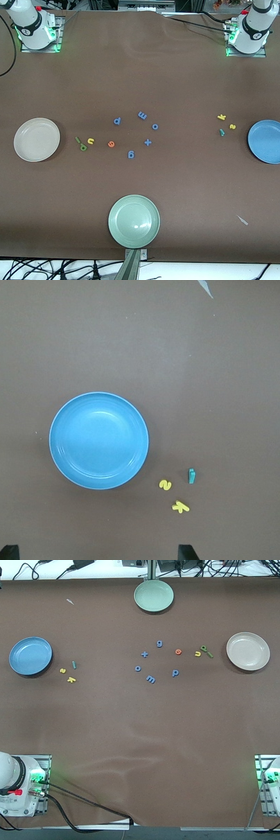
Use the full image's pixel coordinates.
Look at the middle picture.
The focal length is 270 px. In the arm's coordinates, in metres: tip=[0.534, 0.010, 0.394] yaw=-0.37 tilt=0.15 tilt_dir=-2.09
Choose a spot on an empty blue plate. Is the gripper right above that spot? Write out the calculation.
Empty blue plate: at (97, 440)
Spot straight below the gripper: (115, 434)
Error right in the picture ~ -0.036 m
Error up in the picture ~ -0.012 m
Picture right, in the arm's axes = (cos(yaw), sin(yaw)) = (cos(-0.37), sin(-0.37)) = (0.932, -0.362)
Picture up, in the arm's axes = (-sin(yaw), cos(yaw)) = (0.362, 0.932)
Move = error right * picture right + error up * picture up = -0.036 * (0.932, -0.362) + (-0.012) * (0.362, 0.932) = (-0.038, 0.002) m
Target = tip + move = (0.534, 0.010) + (-0.038, 0.002) = (0.496, 0.012) m
Distance to move = sqrt((-0.038)**2 + 0.002**2) = 0.038 m
Lined up (within 0.02 m)? 0.038 >= 0.02, so no
